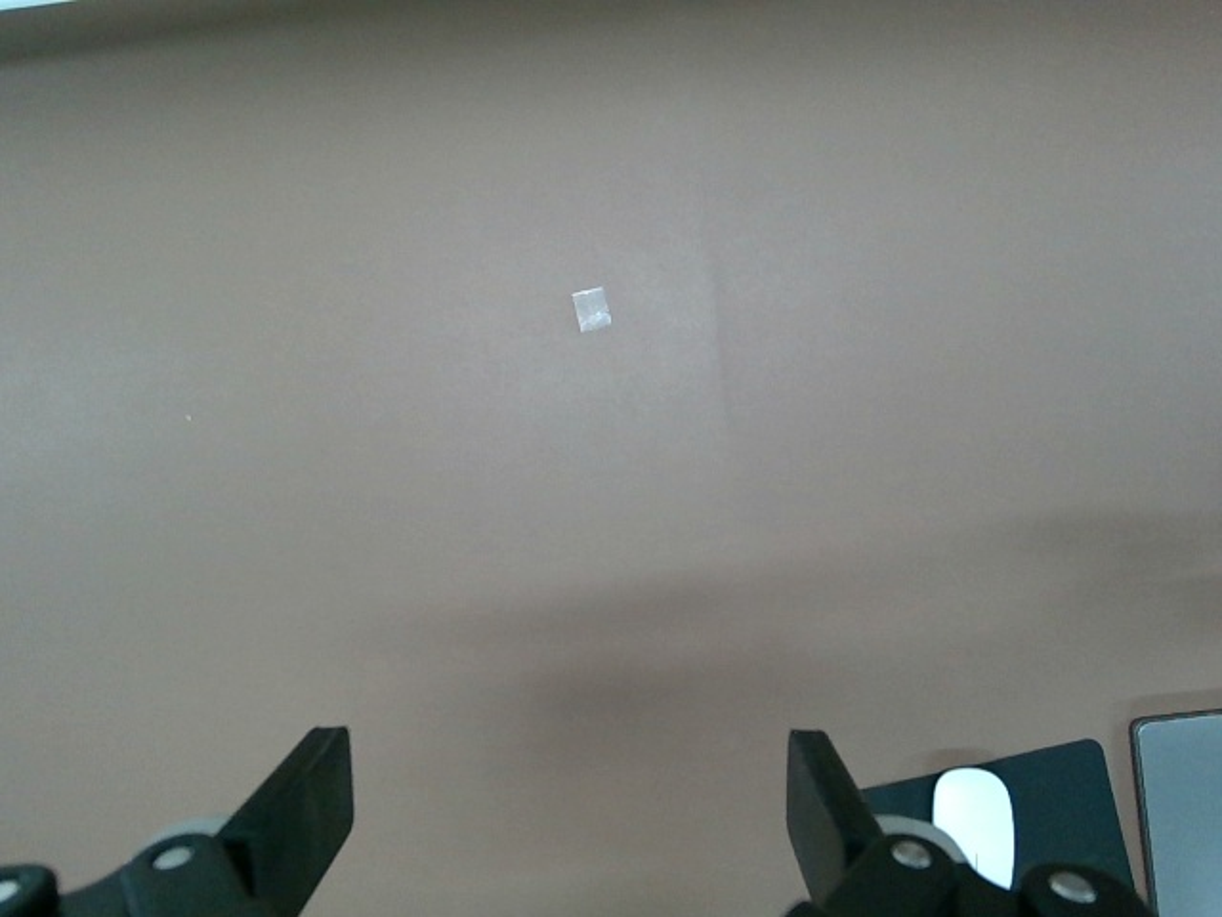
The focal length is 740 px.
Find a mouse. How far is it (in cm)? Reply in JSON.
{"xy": [974, 824], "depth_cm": 55.2}
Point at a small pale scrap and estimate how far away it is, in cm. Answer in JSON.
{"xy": [594, 308], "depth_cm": 55.8}
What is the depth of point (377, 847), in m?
0.58
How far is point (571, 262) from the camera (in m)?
0.56
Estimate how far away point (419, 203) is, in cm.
56.0
